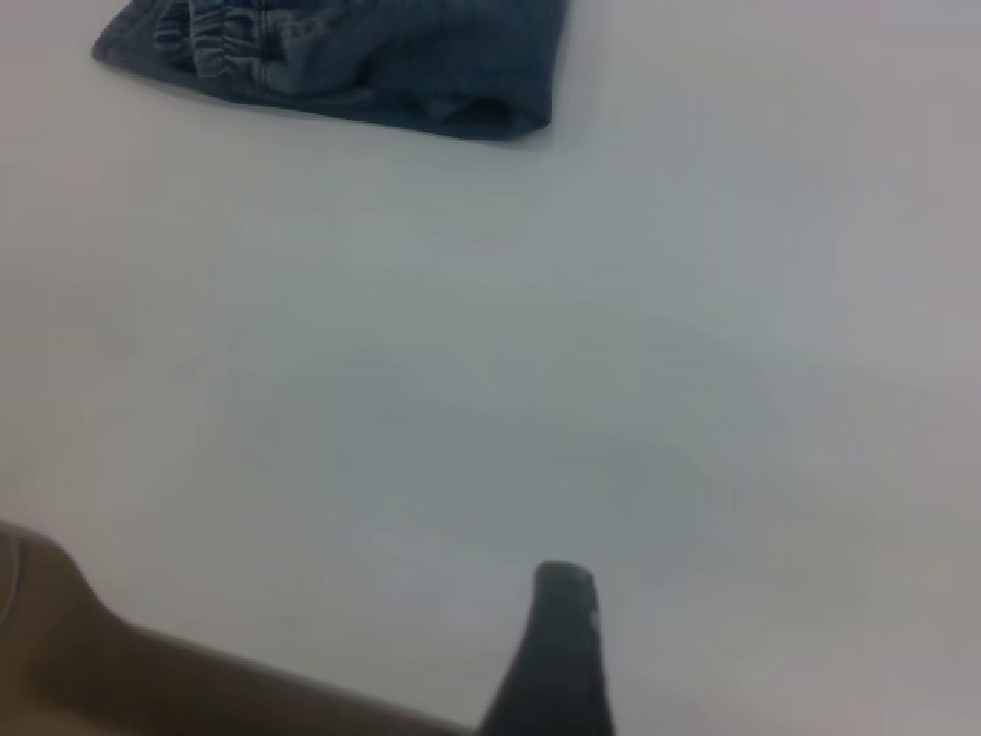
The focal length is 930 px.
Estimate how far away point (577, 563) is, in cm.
39.1
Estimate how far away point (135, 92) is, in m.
0.52
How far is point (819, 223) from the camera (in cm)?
46.6
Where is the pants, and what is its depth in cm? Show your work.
Location: (353, 63)
Opposite edges: (127, 70), (554, 70)
Span in pixels = 554 - 127 = 427 px
Physical span ≈ 23.7 cm
Distance = focal length · physical span / span in pixels = 930 · 23.7 / 427 = 51.6 cm
